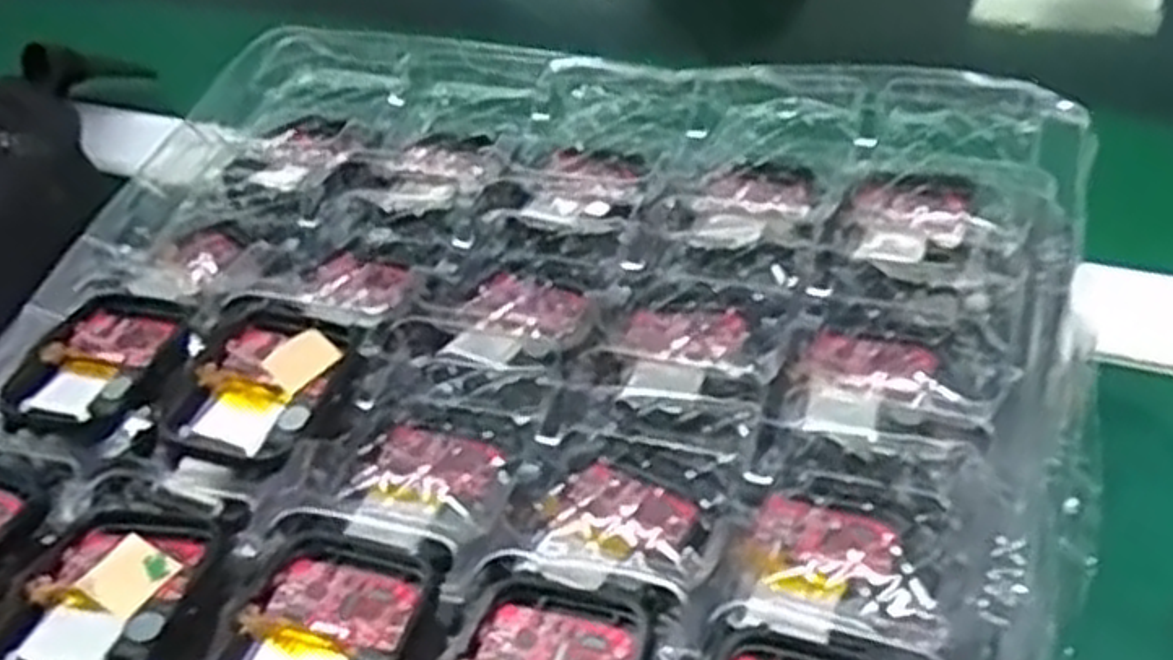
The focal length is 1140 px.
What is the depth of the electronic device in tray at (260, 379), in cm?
27.5
